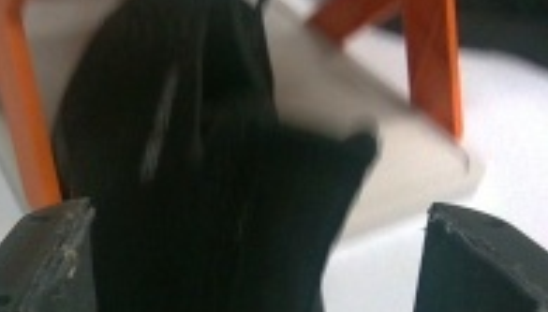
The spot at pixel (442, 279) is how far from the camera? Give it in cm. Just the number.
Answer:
9.9
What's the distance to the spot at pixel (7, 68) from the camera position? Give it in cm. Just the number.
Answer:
22.7
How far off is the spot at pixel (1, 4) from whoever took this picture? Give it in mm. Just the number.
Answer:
214
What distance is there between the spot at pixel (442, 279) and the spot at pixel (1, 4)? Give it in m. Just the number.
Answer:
0.184
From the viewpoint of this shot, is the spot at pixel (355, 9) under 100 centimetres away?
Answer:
Yep
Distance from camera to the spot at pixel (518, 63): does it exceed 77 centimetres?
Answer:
Nope
